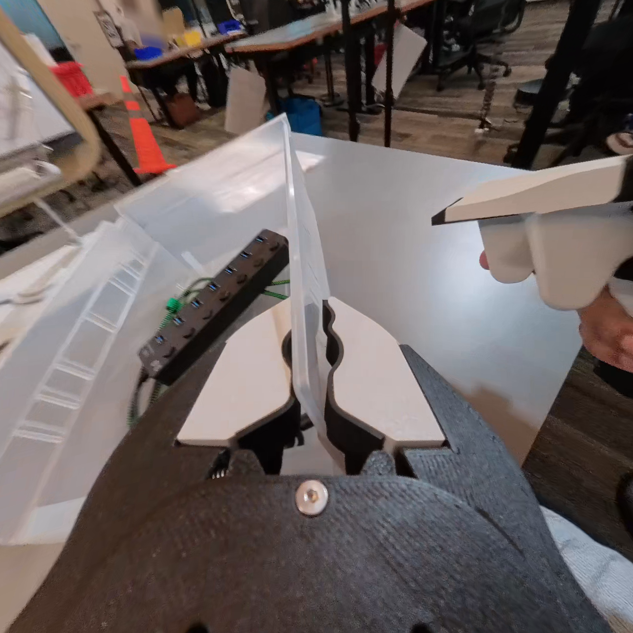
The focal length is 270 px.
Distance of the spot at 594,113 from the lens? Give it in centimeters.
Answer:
136.5 centimeters
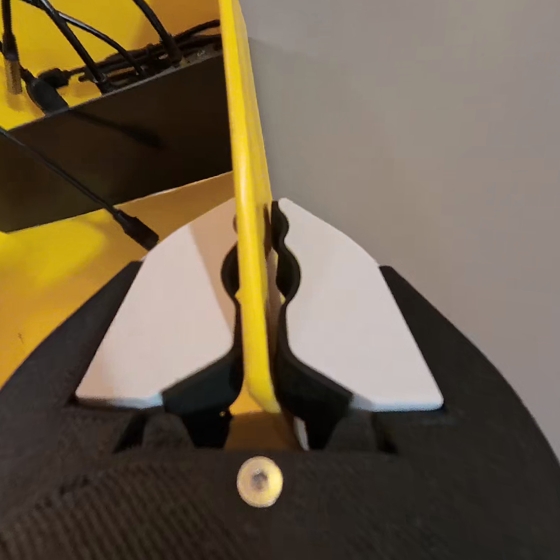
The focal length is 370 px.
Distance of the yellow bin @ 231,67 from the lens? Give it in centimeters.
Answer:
11.7 centimeters
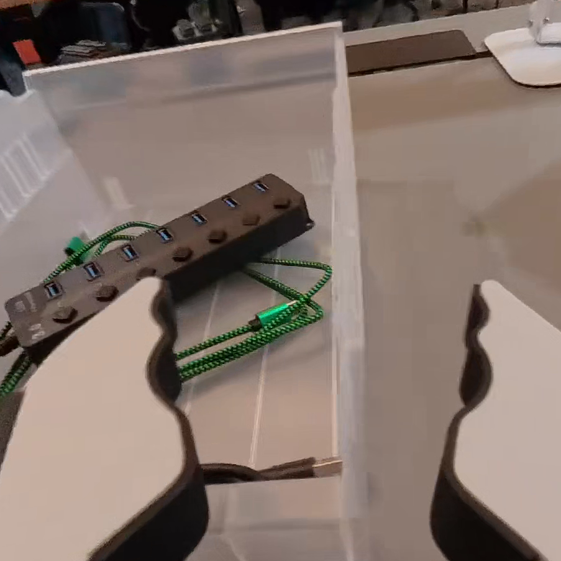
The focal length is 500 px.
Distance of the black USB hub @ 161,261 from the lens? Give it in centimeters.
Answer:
28.5 centimeters
